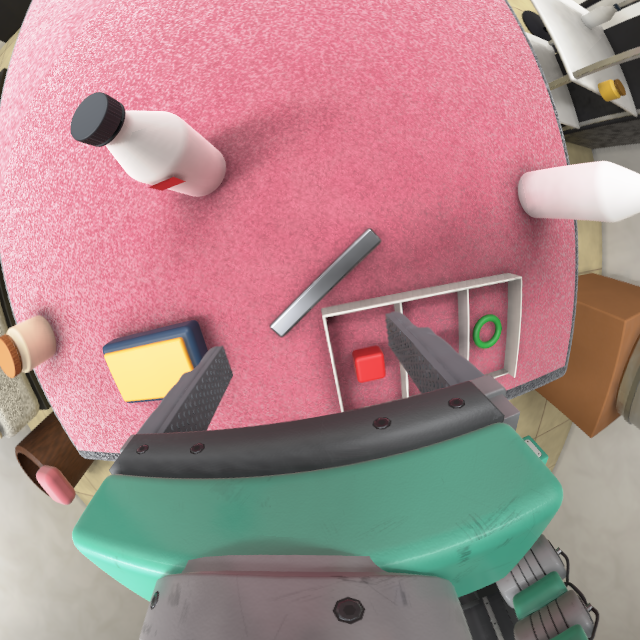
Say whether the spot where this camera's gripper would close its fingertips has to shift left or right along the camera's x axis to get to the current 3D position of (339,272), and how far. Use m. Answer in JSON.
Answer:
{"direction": "right", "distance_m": 0.030}

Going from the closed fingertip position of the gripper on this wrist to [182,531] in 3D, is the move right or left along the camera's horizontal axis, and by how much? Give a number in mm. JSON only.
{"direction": "left", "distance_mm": 18}

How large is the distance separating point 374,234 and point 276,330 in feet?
0.502

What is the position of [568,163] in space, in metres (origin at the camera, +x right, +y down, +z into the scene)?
(0.400, -0.252, 0.266)

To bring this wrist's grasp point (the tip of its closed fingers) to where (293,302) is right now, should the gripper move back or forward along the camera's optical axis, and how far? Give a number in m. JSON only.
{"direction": "forward", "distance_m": 0.121}

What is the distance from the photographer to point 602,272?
112.4 cm

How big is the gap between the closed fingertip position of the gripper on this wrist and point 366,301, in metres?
0.142

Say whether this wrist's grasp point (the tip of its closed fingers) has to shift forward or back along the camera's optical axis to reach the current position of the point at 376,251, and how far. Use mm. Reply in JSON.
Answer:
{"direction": "forward", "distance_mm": 115}

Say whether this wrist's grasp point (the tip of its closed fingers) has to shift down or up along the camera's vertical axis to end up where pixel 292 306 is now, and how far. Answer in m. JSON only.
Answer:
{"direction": "up", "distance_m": 0.033}

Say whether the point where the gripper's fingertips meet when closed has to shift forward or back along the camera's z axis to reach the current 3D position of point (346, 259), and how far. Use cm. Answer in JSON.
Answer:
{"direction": "forward", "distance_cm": 10.8}

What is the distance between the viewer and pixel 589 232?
1.052m

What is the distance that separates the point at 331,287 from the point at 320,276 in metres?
0.017

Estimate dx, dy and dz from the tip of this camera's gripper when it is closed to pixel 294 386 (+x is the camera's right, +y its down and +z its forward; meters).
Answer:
(-0.023, 0.067, 0.161)

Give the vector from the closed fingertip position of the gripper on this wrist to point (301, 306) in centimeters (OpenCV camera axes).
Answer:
(-1.1, -3.3, 12.2)

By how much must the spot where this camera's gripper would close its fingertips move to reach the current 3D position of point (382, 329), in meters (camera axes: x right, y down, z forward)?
(0.084, -0.006, 0.143)

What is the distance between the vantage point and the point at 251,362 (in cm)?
33.4

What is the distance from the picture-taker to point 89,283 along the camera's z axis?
0.952 feet

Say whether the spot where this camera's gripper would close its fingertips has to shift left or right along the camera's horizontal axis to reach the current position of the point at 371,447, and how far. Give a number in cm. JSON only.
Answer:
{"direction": "right", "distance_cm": 2.1}

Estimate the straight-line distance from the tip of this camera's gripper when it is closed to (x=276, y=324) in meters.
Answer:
0.134

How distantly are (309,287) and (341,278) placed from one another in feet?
0.119
